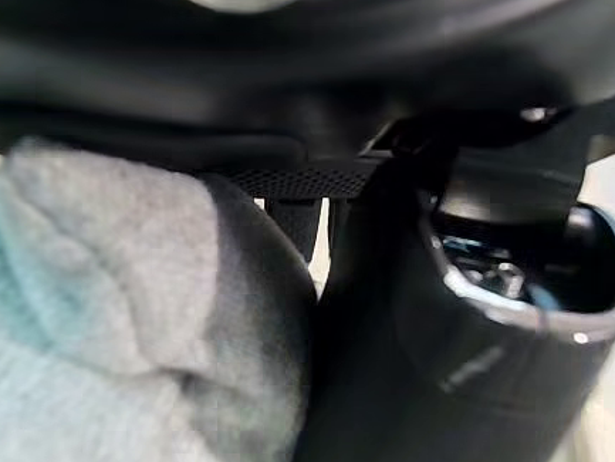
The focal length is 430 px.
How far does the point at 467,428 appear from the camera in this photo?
6.6cm

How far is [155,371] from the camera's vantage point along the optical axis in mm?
67

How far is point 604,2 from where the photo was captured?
0.168ft

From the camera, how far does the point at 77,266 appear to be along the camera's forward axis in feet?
0.203

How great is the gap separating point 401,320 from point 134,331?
0.132ft

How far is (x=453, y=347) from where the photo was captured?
6.1 cm

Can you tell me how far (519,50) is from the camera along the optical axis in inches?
2.13

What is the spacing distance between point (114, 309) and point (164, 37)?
0.127 ft

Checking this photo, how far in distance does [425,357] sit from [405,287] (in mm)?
11

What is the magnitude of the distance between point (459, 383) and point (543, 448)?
21 mm

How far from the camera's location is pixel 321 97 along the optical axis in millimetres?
59

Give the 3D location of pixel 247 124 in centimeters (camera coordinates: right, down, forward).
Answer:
(-0.9, -1.5, 6.3)

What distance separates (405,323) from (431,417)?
0.016 meters

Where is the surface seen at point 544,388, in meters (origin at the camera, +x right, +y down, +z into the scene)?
(0.033, 0.022, 0.062)

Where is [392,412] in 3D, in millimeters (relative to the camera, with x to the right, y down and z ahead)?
(14, 29, 69)

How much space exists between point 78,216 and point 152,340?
0.022 m

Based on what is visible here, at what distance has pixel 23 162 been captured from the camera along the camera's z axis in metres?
0.061

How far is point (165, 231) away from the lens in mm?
67
